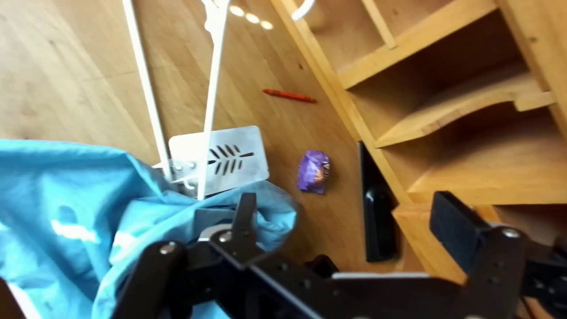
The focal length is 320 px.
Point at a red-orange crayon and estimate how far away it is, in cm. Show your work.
Position in the image: (290, 96)
Edge pixels: (262, 90), (317, 101)
Size in the image = √((317 − 262)² + (101 − 90)²) = 56 px
Physical size ≈ 9.0 cm
Depth = focal length × physical size ÷ size in the image = 320 × 9.0 ÷ 56 = 51.4 cm
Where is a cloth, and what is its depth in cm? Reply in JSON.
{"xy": [146, 212], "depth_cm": 34.3}
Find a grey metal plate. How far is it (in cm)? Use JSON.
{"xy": [248, 141], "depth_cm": 41.4}
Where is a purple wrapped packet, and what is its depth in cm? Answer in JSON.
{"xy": [312, 172], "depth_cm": 47.4}
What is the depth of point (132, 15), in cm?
41.6
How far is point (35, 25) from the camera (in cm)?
36.8
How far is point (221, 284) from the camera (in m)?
0.116
